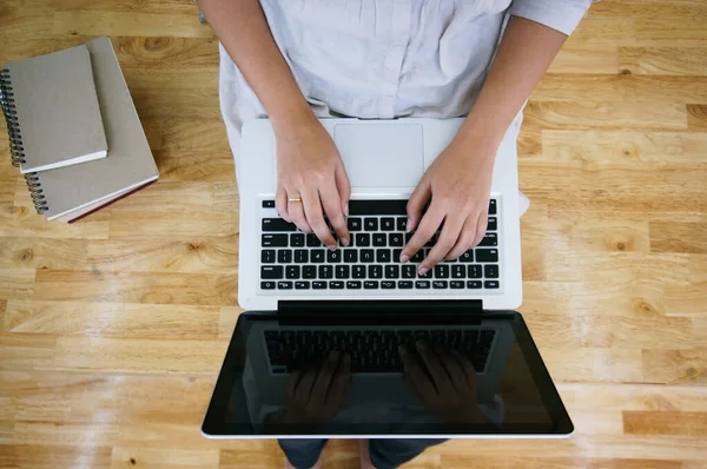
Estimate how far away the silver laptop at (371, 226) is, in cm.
75.4
